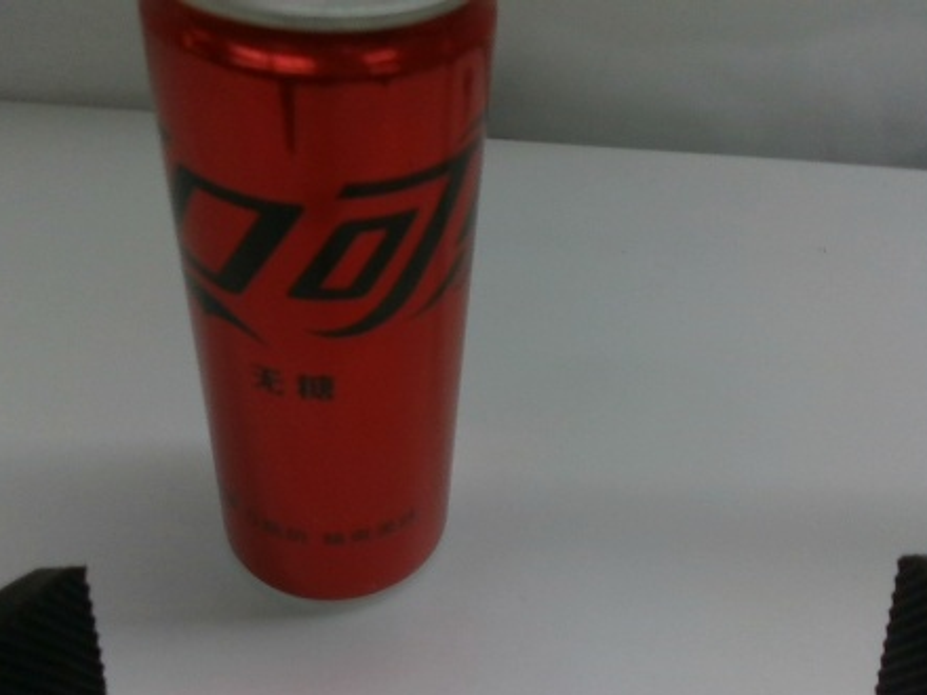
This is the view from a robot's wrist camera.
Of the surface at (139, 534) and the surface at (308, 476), the surface at (308, 476) is higher.
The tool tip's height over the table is 94 millimeters.
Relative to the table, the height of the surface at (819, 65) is 27 millimeters.
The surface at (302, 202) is 116 millimeters above the table.
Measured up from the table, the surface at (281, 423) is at 65 millimeters.
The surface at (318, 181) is 120 millimeters above the table.
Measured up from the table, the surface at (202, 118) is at 127 millimeters.
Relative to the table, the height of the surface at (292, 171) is 121 millimeters.
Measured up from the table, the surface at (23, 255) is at 0 millimeters.
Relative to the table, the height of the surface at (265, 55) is 138 millimeters.
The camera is 199 millimeters above the table.
